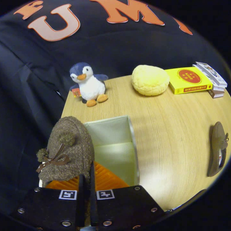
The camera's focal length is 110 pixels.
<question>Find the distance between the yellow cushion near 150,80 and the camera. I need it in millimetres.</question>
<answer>380 mm</answer>
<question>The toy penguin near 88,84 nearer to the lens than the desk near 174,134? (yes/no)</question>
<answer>no</answer>
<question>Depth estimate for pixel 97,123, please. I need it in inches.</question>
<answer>8.8 in</answer>
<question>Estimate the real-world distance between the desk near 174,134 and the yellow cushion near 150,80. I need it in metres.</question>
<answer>0.243 m</answer>
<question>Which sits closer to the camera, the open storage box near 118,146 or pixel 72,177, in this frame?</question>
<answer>pixel 72,177</answer>
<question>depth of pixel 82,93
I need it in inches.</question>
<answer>17.9 in</answer>
